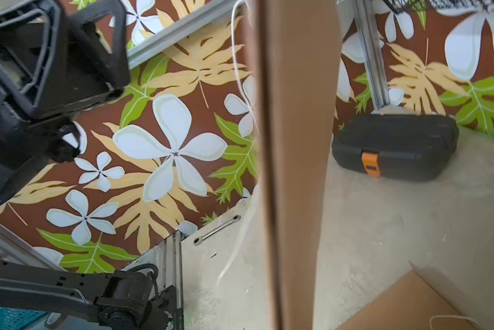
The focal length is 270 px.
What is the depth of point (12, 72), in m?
0.201
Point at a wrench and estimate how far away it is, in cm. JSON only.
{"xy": [200, 239], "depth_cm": 72.6}
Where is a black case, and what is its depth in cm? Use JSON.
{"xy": [413, 142], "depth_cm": 52.9}
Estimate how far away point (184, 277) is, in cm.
65.0
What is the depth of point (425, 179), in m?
0.530
